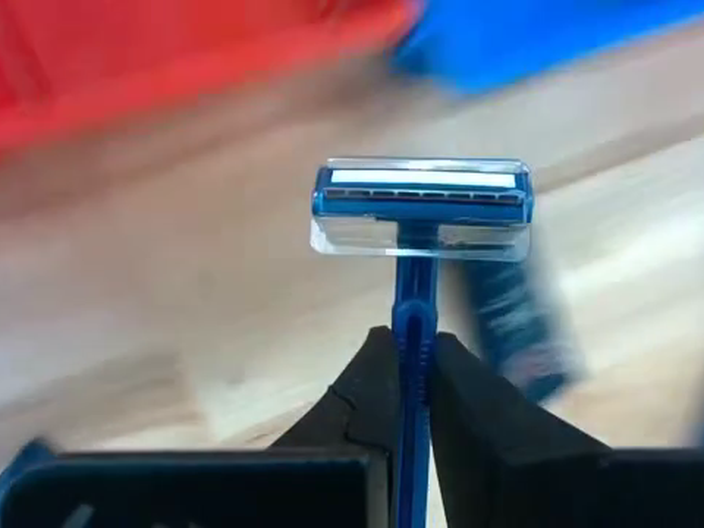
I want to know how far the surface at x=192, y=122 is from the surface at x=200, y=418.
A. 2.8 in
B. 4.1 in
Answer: B. 4.1 in
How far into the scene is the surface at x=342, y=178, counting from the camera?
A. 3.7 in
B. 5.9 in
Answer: A. 3.7 in
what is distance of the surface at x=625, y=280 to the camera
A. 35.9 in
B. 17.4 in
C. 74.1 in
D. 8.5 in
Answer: D. 8.5 in
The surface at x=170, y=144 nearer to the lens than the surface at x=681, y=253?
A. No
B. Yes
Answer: B. Yes
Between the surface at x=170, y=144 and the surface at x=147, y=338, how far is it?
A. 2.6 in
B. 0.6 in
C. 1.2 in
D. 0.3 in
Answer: A. 2.6 in
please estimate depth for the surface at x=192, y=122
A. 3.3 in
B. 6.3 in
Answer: B. 6.3 in
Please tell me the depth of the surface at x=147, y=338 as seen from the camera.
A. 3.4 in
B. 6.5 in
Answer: B. 6.5 in
